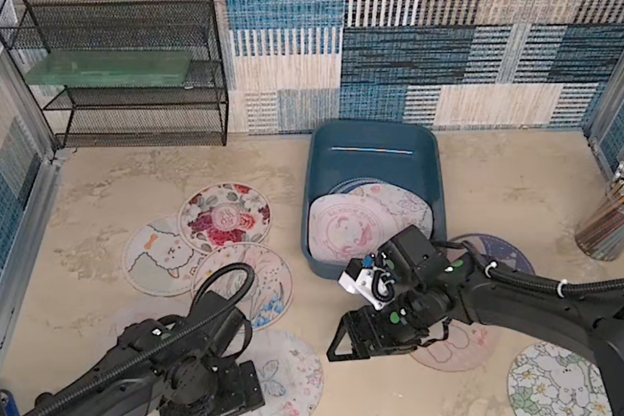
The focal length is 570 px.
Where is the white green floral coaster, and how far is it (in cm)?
(536, 384), 89.1 cm
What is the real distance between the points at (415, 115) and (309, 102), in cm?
23.4
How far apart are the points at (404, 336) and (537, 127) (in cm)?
70.0
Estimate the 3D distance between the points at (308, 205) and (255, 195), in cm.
13.2
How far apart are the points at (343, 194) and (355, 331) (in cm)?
38.5
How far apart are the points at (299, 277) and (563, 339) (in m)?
0.52
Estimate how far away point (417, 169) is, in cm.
117.2
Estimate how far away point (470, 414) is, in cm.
86.5
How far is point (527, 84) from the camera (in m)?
1.18
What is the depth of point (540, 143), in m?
1.24
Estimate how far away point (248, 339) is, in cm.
70.3
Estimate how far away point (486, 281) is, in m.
0.64
